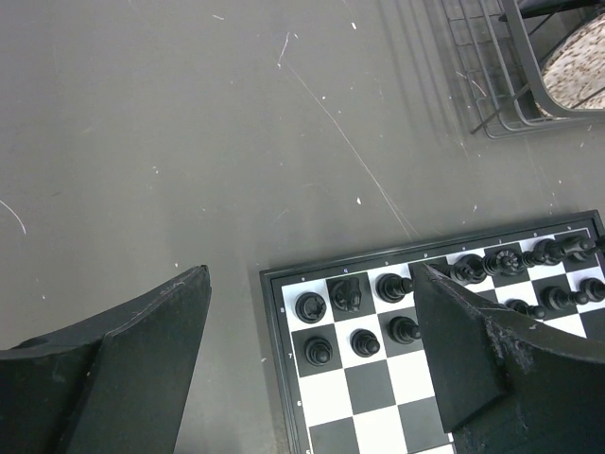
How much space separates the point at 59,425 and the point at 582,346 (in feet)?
0.319

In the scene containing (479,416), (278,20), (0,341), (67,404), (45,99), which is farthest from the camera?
(278,20)

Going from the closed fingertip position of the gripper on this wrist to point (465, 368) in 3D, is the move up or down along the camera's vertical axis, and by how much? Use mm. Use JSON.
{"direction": "down", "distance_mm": 18}

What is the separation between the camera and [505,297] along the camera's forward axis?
31.2cm

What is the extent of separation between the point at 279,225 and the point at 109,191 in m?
0.149

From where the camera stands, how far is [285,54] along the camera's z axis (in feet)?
1.183

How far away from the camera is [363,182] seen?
34.2cm

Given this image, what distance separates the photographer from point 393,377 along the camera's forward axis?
28.8cm

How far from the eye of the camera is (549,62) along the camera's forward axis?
282 mm

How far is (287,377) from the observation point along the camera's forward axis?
0.921ft

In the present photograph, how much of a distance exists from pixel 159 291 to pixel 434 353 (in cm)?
9.0

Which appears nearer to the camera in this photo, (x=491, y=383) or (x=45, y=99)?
(x=491, y=383)

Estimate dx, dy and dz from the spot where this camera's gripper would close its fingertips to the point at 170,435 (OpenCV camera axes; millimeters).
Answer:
(-42, 43, -40)

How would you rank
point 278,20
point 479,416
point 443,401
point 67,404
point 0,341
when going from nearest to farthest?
point 67,404
point 479,416
point 443,401
point 0,341
point 278,20

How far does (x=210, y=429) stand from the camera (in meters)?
0.285

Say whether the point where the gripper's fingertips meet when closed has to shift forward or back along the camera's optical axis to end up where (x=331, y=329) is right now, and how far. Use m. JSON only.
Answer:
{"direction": "forward", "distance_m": 0.142}

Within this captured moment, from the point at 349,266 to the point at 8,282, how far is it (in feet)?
0.898

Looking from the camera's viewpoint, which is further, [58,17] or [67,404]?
[58,17]

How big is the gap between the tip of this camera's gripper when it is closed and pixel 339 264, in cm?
15.6

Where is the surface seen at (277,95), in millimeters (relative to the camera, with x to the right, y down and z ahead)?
(-28, -126, 350)

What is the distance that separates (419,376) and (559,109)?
219 millimetres

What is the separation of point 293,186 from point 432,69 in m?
0.193

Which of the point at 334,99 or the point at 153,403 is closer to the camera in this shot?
the point at 153,403

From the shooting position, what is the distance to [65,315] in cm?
29.1

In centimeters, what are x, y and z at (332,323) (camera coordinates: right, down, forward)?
(2.0, 7.6, 29.2)

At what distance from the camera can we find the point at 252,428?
289 mm

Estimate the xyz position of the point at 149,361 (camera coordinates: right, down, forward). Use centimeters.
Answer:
(-4.1, 3.5, 9.5)
